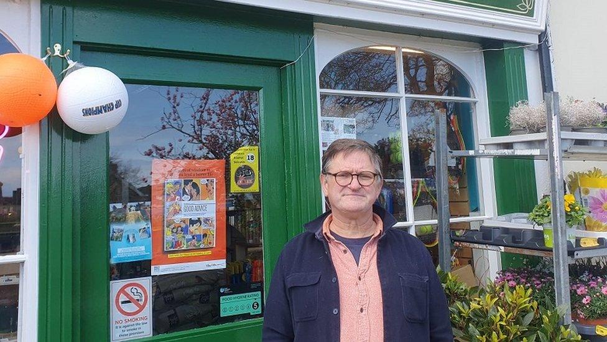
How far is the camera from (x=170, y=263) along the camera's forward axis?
236 cm

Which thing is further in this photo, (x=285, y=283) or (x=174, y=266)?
(x=174, y=266)

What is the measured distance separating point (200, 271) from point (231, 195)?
18.1 inches

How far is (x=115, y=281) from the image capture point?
223cm

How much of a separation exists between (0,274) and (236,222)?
1151mm

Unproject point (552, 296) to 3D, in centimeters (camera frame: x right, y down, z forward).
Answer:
(139, 70, 238)

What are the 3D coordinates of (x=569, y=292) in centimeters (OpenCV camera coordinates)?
(130, 59, 210)

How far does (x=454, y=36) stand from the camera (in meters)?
3.05

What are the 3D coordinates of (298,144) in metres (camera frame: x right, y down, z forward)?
(-0.03, -0.16, 2.56)

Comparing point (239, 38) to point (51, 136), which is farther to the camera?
point (239, 38)

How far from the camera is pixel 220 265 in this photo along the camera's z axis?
8.14ft

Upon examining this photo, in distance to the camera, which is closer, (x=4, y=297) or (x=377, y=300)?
(x=377, y=300)

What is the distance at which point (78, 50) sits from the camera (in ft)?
7.00

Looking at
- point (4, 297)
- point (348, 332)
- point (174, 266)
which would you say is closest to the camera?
point (348, 332)

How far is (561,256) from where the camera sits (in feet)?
6.72

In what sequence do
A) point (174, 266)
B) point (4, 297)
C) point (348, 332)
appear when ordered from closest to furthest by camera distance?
point (348, 332)
point (4, 297)
point (174, 266)

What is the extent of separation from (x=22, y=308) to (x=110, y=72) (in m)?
1.16

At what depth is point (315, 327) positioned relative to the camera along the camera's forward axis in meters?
1.41

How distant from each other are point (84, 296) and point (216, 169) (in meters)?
0.94

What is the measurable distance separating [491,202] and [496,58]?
3.48 feet

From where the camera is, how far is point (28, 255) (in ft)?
6.48

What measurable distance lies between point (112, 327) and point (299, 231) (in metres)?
1.11

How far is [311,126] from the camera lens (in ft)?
8.51
